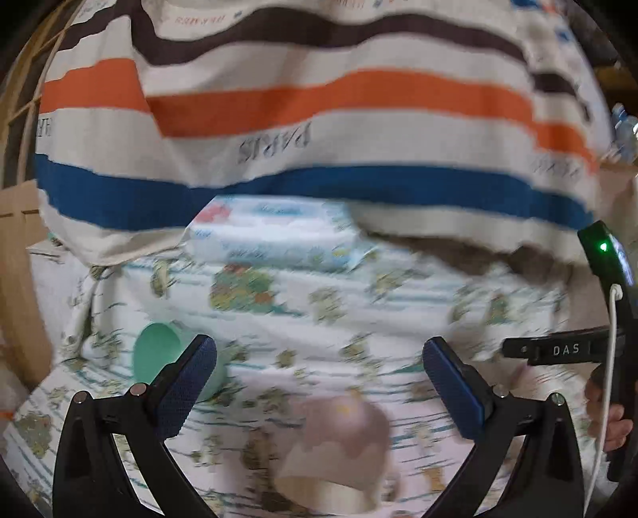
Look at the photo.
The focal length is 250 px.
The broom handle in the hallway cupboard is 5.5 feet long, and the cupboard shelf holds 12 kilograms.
Q: I need the actual distance from the green cup @ column 159, row 358 to the spot at column 456, row 335, not the on-screen one. Answer in a sentence.
A: A string stretched from the green cup @ column 159, row 358 to the spot at column 456, row 335 would measure 41.1 cm.
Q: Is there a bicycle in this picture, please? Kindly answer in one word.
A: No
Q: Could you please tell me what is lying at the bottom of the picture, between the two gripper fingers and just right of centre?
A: It is a pink and cream cup lying on its side.
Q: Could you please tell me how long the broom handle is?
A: The broom handle is 5.5 feet long.
Q: Kindly provide the distance between the striped fabric @ column 319, row 119 and the pink-and-cream mug @ column 339, row 446. Answer in a sentence.
A: Going straight from the striped fabric @ column 319, row 119 to the pink-and-cream mug @ column 339, row 446 covers 35.5 cm.
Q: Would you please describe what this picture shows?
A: A black gripper with two fingers is held over a patterned cloth with a green cup, a pink and cream cup and a soft-looking packet on it, with a striped fabric behind them.
Q: For this image, determine the depth of the striped fabric @ column 319, row 119. Answer in a sentence.
A: The distance between the lens and the striped fabric @ column 319, row 119 is 28.7 cm.
